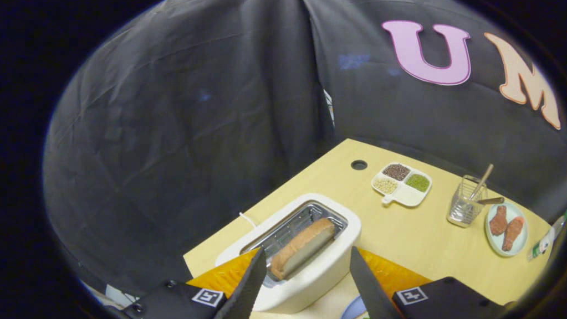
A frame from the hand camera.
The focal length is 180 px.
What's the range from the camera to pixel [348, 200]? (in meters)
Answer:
0.439 m
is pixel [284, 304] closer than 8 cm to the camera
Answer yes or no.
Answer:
no
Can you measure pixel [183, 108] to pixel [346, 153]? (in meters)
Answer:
0.594 m
